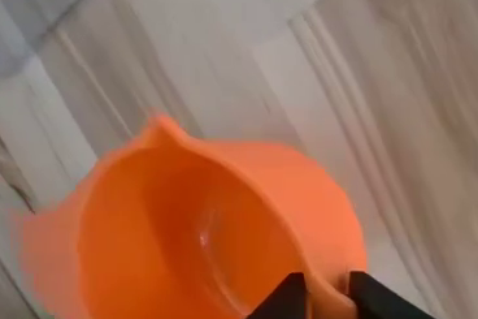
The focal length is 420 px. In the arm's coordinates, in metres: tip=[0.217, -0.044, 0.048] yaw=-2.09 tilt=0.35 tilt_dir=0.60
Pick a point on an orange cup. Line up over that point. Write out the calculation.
Orange cup: pixel (195, 218)
Where the gripper would land: (332, 288)
Offset right in the image ≈ -0.061 m
Offset up in the image ≈ 0.008 m
Image right, in the arm's axes = (cos(yaw), sin(yaw)) = (cos(-2.09), sin(-2.09)) = (-0.496, -0.868)
Image up, in the arm's axes = (-sin(yaw), cos(yaw)) = (0.868, -0.496)
Move = offset right × image right + offset up × image up = -0.061 × (-0.496, -0.868) + 0.008 × (0.868, -0.496) = (0.037, 0.049) m
New position = tip + move = (0.217, -0.044) + (0.037, 0.049) = (0.254, 0.005) m
Distance to move = √(0.037² + 0.049²) = 0.061 m
Lined up to begin with (within 0.02 m)? 0.061 ≥ 0.02, so no
